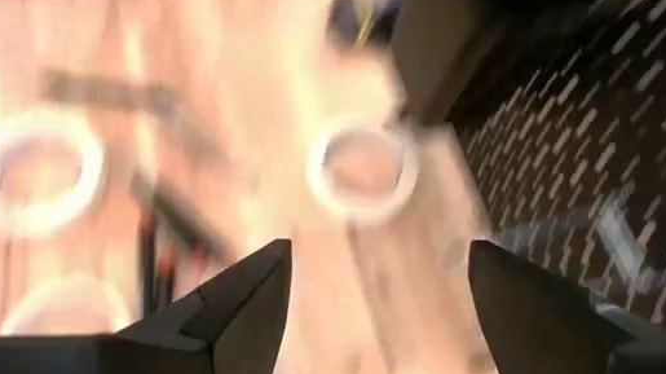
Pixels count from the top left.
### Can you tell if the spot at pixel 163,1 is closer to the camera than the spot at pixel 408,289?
No.

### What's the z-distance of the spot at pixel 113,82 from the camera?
About 44.2 cm.

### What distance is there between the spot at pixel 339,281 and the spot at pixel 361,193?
About 9.2 cm.

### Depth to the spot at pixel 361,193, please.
About 43.0 cm.

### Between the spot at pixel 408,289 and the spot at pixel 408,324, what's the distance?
About 3.2 cm.

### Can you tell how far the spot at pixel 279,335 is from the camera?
About 9.1 cm.

